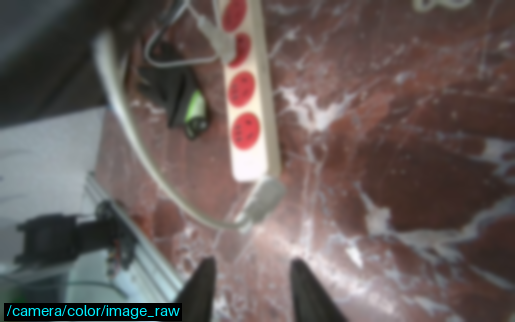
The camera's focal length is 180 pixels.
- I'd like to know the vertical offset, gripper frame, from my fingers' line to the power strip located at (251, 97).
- up by 60 mm
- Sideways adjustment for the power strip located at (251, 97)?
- left by 2 mm
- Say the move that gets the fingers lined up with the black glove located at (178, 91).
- left by 119 mm; up by 52 mm
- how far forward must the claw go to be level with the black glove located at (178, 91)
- about 246 mm
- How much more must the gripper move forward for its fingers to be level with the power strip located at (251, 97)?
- about 135 mm
